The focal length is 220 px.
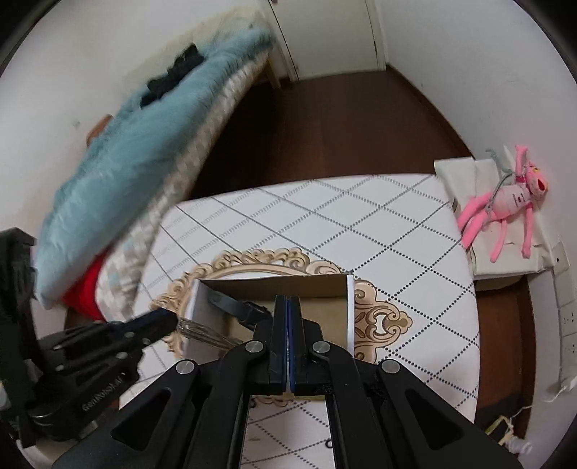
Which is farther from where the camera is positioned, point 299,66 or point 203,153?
point 299,66

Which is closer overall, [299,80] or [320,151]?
[320,151]

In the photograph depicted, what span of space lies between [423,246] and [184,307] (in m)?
0.371

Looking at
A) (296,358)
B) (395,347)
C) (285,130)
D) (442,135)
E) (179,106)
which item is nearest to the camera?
(296,358)

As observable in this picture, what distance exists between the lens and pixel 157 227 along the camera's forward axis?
48.4 cm

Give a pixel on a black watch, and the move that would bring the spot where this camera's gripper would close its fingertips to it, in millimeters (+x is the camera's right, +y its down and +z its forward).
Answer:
[237, 308], offset (-57, 35, 115)

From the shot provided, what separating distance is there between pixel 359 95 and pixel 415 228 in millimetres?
1527

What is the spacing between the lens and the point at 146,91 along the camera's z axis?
48.34 inches

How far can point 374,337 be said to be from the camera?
230 millimetres

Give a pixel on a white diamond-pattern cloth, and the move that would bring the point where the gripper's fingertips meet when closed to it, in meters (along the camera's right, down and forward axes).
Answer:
(360, 224), offset (0.105, -0.067, 0.177)

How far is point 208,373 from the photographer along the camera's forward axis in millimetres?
69

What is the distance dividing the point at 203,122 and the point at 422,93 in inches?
54.51

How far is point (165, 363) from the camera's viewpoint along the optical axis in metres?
0.286

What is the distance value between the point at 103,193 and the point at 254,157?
0.947m

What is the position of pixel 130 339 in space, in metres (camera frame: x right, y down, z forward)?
(-0.108, 0.065, 0.115)

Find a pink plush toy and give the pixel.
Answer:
[511,201]

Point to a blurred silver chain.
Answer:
(205, 331)

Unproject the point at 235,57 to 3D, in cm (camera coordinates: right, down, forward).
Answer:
(-28.7, -105.1, 89.2)

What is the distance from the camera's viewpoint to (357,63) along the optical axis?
146.9cm

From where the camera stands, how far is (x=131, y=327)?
12.8 cm

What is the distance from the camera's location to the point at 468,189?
1.695 ft
